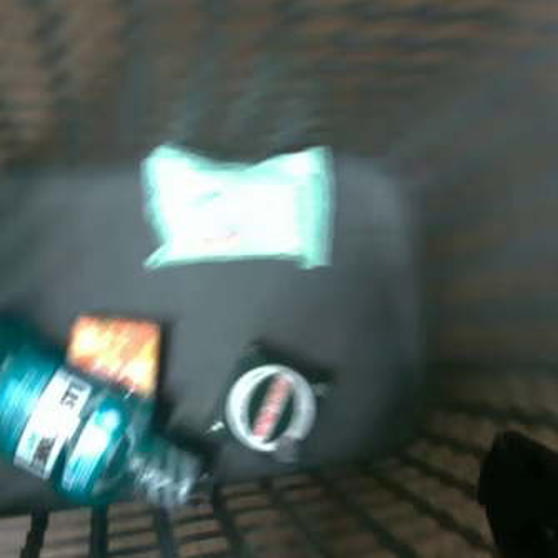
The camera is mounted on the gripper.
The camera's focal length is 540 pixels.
From the image, the width of the orange sachet is estimated at 5.9 centimeters.
Of the teal bottle and the mint-green packet, the camera is closer to the teal bottle.
